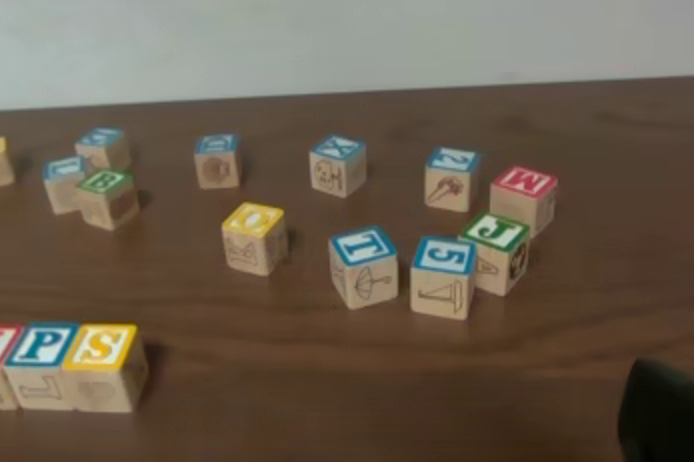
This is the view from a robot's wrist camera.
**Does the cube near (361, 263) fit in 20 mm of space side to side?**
no

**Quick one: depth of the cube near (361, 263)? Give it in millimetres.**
348

